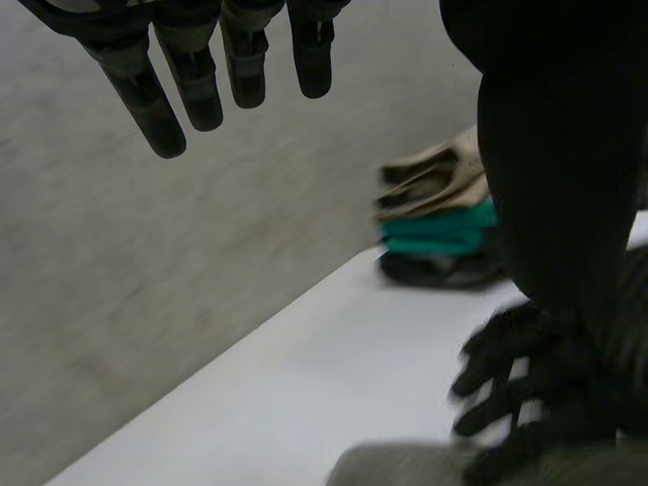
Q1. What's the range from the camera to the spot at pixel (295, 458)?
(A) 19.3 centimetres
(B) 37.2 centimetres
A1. B

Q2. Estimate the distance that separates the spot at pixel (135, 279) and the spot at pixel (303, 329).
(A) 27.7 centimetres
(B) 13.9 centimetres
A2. A

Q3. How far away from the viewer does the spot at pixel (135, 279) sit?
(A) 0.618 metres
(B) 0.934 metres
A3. A

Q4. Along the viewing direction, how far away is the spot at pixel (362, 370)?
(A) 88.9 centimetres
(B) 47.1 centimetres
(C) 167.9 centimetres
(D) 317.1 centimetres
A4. B

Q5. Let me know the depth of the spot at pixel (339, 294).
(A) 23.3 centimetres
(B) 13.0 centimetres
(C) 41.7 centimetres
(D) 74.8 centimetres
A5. D

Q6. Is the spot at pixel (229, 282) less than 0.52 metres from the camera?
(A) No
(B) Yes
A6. A

